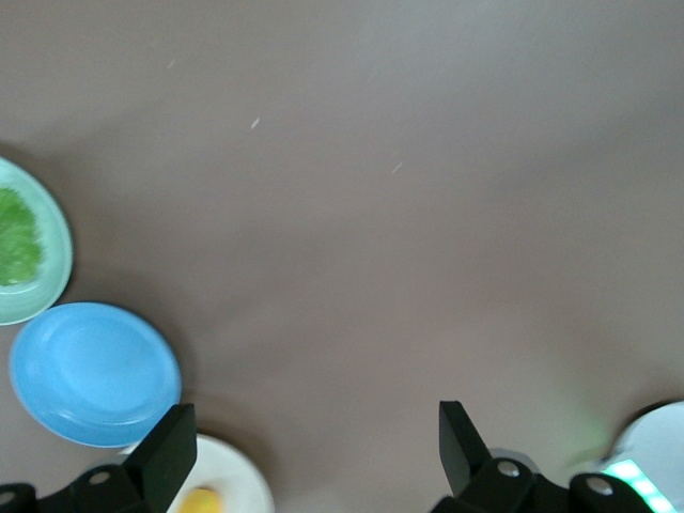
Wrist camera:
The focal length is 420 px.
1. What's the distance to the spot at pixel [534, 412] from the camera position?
About 545 mm
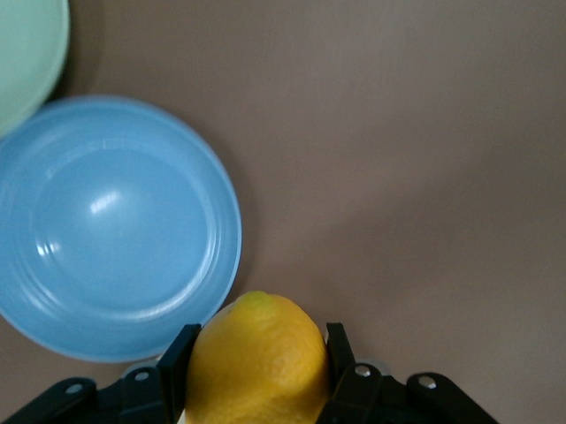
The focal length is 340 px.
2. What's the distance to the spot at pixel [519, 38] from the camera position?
About 284 mm
